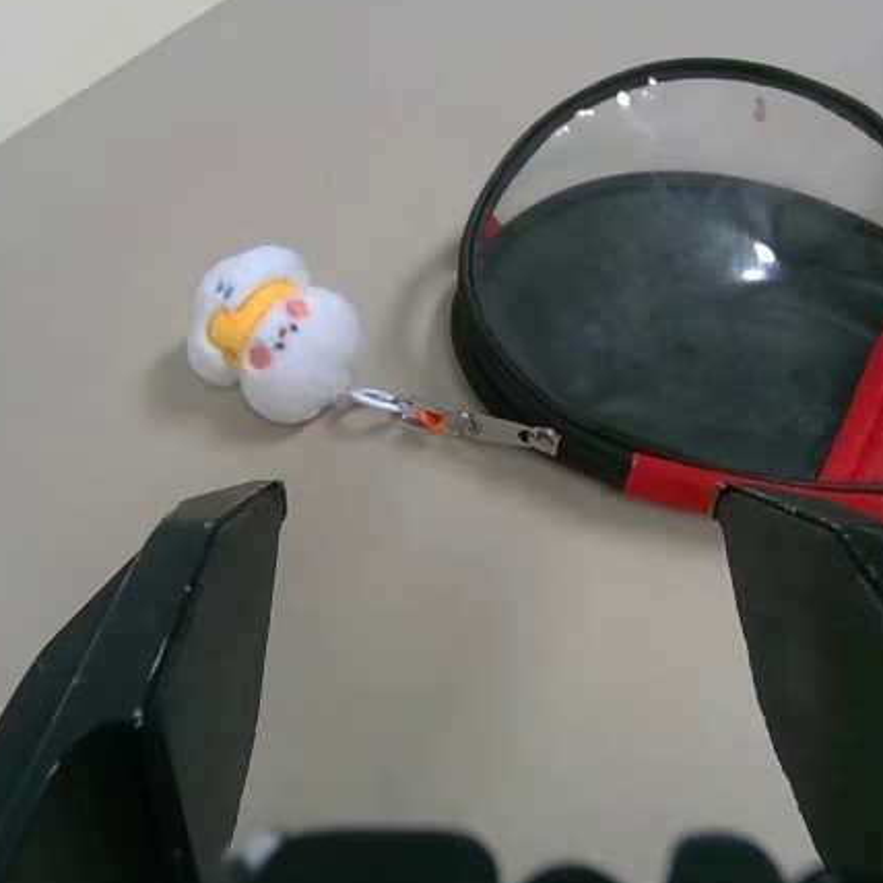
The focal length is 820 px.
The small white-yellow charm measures 5.7 centimetres across.
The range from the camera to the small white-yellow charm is 24.3 centimetres.
